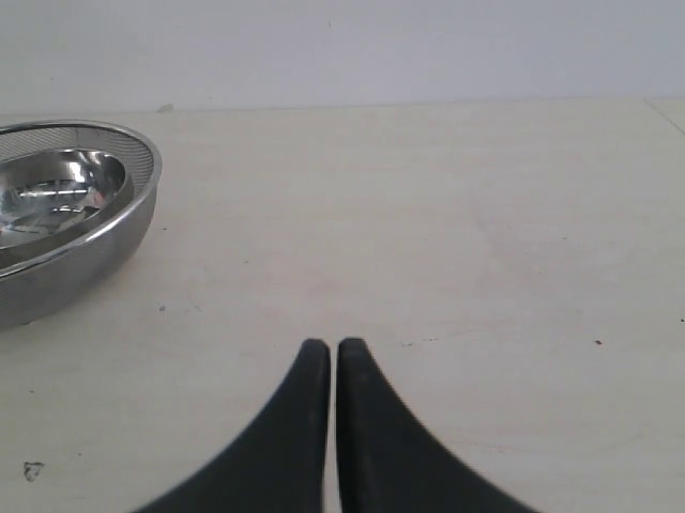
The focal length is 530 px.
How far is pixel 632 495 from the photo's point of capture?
0.256 m

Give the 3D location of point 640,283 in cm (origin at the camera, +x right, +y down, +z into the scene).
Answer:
(21.1, 3.6, 37.6)

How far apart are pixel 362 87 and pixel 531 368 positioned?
42.4cm

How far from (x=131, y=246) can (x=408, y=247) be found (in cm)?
20.7

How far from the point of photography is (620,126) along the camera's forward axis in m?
0.582

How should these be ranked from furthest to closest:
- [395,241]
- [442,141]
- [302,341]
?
1. [442,141]
2. [395,241]
3. [302,341]

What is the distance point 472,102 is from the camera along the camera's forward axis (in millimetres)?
652

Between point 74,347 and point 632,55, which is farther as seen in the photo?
point 632,55

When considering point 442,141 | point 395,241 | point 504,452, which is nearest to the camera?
point 504,452

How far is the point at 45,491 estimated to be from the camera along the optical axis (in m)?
0.271

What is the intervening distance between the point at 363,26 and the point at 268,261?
326 mm

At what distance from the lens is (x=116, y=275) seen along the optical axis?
0.409 meters

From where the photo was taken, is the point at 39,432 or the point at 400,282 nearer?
the point at 39,432

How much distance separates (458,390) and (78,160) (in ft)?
1.126

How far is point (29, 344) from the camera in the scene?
1.161ft

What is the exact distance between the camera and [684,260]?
396 mm

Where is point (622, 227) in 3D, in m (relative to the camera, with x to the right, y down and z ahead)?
(0.228, -0.005, 0.433)

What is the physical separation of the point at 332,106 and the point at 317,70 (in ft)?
0.161

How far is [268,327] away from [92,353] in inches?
4.47

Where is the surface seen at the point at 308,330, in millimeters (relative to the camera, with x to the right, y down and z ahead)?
(-22, 65, 352)

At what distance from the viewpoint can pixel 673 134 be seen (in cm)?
56.3

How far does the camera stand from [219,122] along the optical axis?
2.084 feet

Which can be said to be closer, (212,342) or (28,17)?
(212,342)
